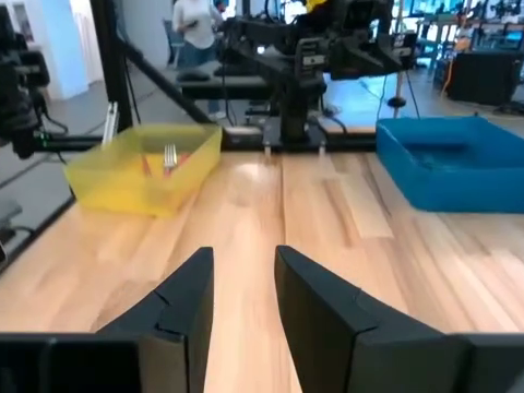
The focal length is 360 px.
the yellow tray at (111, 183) ahead of fingertips along the gripper's pointing direction: 39.9 cm
the yellow tray horizontal side vs hand: Left
